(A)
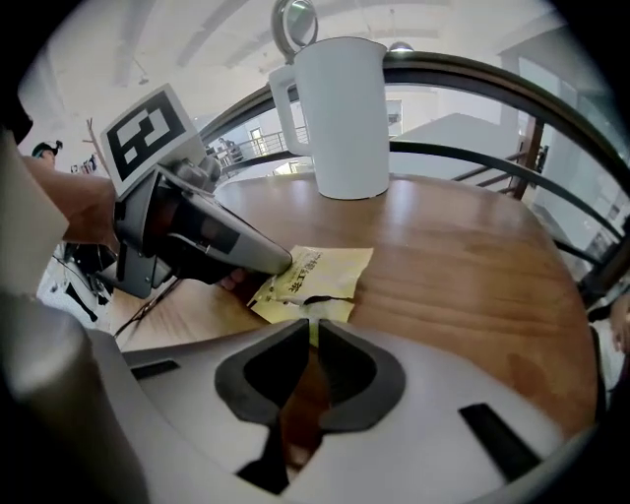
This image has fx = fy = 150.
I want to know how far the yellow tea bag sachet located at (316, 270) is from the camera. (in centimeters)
approximately 14.1 centimeters
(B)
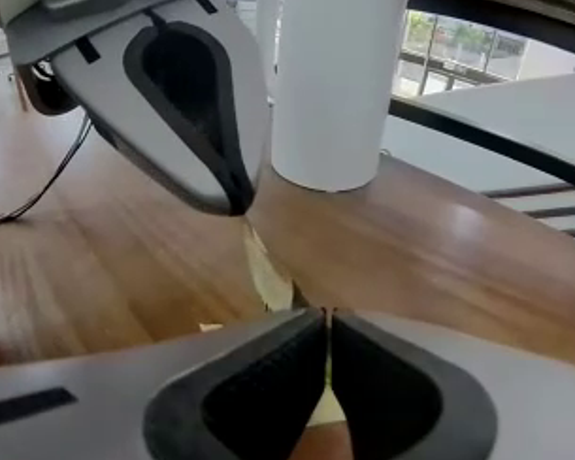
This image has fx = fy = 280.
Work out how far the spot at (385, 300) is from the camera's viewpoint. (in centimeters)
approximately 22.0 centimeters
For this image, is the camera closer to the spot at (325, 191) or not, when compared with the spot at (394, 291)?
no
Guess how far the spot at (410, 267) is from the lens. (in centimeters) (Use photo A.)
approximately 13.3 centimeters
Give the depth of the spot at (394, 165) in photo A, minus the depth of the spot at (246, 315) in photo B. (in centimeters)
15.2 centimeters
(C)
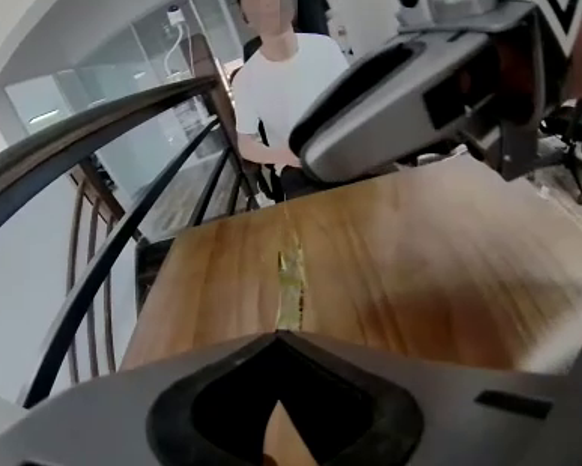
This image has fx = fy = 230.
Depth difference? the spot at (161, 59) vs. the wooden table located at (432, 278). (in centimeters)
approximately 224.0 centimeters
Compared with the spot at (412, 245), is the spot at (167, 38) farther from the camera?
yes
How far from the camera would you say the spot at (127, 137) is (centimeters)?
approximately 302.3 centimeters
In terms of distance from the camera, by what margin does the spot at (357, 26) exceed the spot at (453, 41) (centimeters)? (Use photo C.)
approximately 138.6 centimeters
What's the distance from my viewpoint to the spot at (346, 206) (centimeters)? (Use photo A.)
approximately 23.4 centimeters
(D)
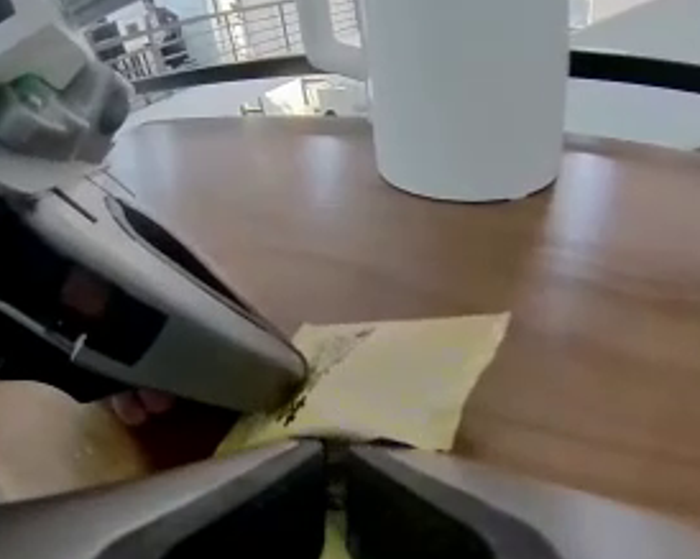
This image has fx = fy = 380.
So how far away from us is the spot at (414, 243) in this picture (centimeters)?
approximately 21.9 centimeters
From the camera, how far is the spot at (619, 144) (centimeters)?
approximately 28.7 centimeters
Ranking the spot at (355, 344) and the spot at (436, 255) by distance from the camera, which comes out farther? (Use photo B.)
the spot at (436, 255)
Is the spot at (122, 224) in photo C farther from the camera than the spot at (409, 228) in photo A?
yes
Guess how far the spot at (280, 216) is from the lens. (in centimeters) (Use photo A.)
approximately 25.3 centimeters
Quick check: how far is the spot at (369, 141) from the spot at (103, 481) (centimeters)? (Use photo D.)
approximately 32.7 centimeters
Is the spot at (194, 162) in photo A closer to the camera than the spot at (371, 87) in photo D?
yes
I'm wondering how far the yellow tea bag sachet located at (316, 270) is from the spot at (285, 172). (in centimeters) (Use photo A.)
approximately 43.2 centimeters
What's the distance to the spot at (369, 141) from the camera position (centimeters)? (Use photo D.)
approximately 34.9 centimeters
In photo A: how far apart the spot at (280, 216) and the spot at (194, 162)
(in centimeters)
approximately 16.4 centimeters
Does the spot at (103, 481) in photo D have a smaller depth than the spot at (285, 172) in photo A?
yes
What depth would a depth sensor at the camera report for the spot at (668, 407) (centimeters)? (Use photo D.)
approximately 12.0 centimeters
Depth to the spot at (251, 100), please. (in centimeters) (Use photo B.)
approximately 12.3 centimeters
